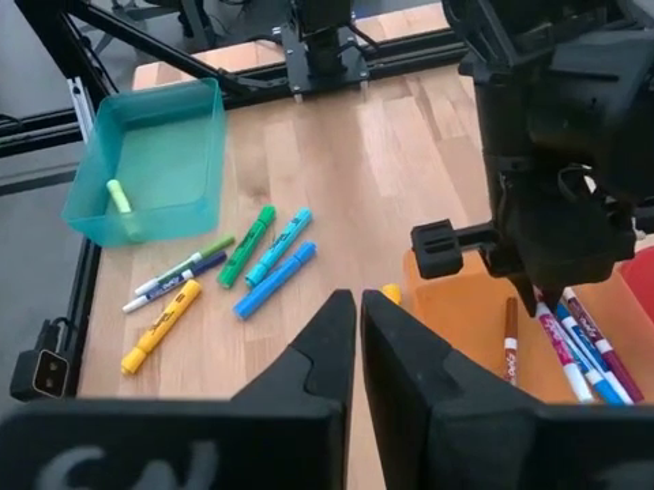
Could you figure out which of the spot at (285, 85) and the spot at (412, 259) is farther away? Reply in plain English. I'd go with the spot at (285, 85).
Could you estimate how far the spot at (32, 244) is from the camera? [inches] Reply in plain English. Roughly 70.1 inches from the viewpoint.
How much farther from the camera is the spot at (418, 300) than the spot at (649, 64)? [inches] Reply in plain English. Depth difference is 11.4 inches.
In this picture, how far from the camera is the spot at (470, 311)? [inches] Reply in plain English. That's 18.5 inches.
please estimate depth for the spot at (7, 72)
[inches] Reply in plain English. It's 102.3 inches away.
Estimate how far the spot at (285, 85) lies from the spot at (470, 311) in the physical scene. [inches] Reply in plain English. approx 18.1 inches
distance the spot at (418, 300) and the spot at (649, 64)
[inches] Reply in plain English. Looks like 12.7 inches.
